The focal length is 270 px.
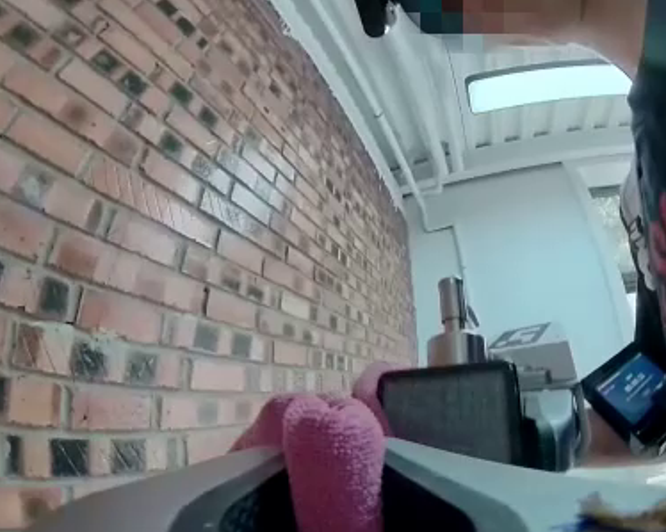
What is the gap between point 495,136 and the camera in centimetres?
180.2

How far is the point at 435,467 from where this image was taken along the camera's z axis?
2.70 inches

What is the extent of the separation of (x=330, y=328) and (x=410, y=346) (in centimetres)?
96.7

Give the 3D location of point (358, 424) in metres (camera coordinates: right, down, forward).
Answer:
(0.007, 0.048, 0.073)

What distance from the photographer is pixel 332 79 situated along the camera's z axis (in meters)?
1.184

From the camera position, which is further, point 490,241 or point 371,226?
point 490,241

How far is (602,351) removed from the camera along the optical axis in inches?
42.64

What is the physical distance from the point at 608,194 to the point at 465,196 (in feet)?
3.770

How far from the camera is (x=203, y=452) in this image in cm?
35.7

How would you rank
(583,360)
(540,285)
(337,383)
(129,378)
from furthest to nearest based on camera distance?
(540,285)
(583,360)
(337,383)
(129,378)

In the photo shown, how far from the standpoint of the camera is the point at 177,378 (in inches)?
14.40

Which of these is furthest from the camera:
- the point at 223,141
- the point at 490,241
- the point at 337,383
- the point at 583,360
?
the point at 490,241

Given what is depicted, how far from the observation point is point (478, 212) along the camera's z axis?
1.846 meters

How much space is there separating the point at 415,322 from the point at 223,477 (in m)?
1.845

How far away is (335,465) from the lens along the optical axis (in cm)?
6.6

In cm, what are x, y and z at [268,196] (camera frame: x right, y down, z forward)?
(-15.9, -17.1, 65.8)

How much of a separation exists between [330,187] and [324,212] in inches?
5.05

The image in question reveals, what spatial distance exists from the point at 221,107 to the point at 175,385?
57.0 centimetres

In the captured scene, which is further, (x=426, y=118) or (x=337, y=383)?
(x=426, y=118)

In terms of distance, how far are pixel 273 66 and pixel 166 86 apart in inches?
18.18

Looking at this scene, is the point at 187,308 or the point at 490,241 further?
the point at 490,241

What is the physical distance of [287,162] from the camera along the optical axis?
0.761 meters

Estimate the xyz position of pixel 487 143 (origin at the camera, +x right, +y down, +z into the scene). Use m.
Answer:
(1.188, -1.017, 1.884)
